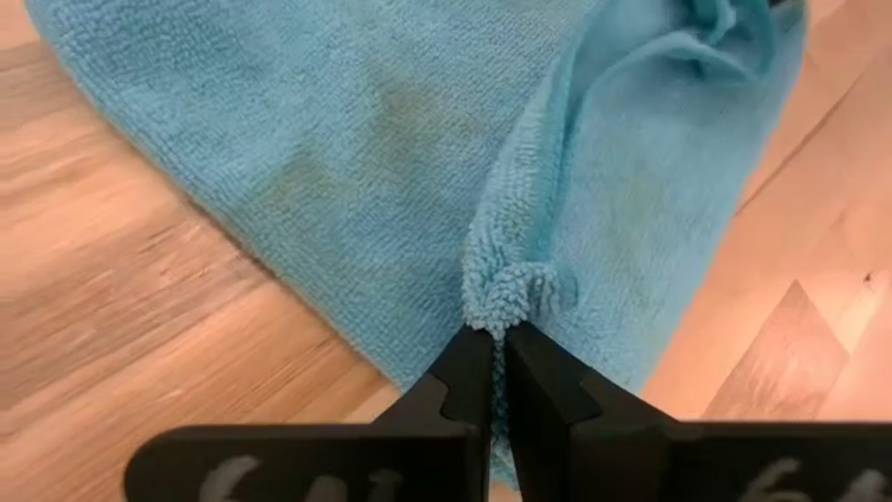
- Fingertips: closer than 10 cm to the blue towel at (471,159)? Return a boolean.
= True
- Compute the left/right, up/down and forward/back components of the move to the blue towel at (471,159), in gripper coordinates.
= Left 0.3 cm / up 3.4 cm / forward 5.7 cm
